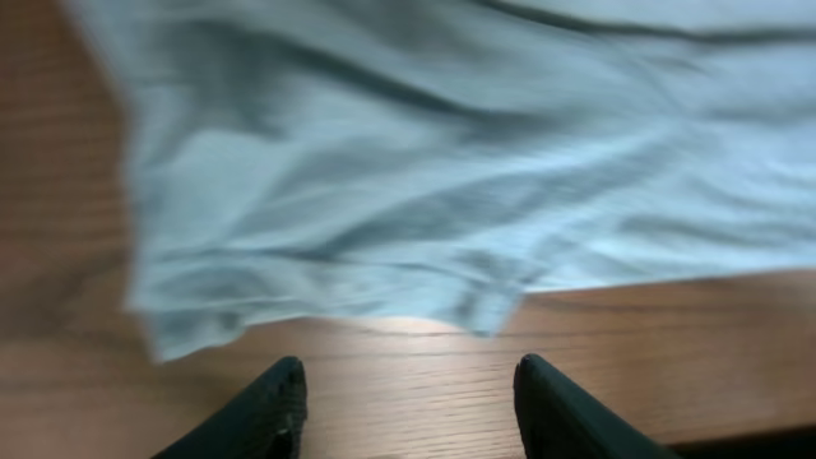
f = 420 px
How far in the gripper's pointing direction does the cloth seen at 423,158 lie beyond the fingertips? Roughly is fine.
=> Roughly 4in.
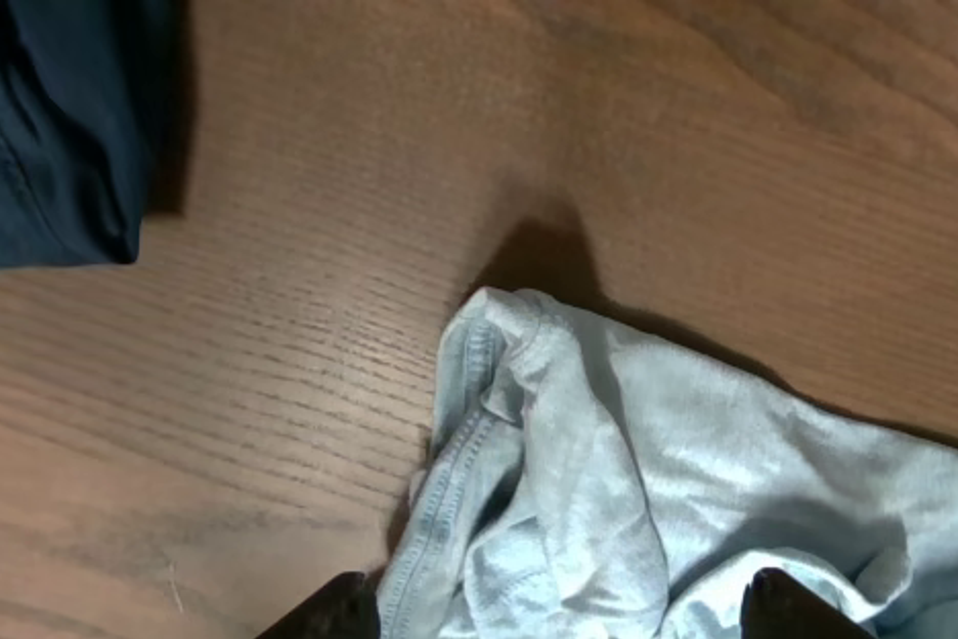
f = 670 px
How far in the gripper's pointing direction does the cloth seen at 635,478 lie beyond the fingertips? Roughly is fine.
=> Roughly 5in.
